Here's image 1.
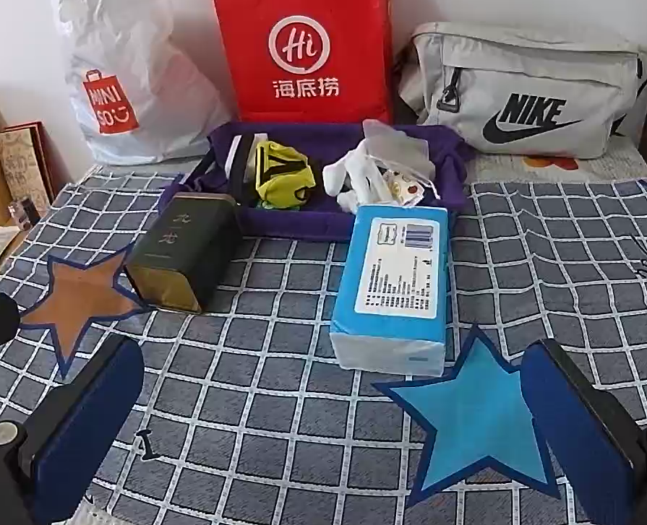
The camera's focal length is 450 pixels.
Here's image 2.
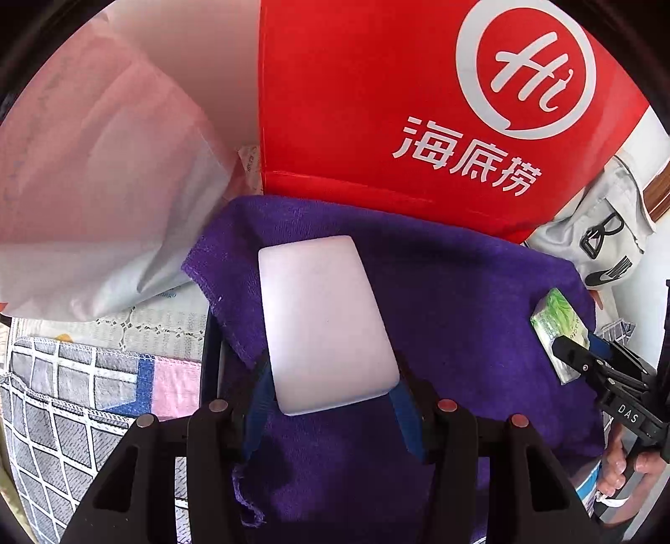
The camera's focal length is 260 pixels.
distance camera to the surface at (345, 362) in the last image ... 9.8 cm
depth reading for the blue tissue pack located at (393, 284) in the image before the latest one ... 36.1 cm
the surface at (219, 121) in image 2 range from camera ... 15.5 cm
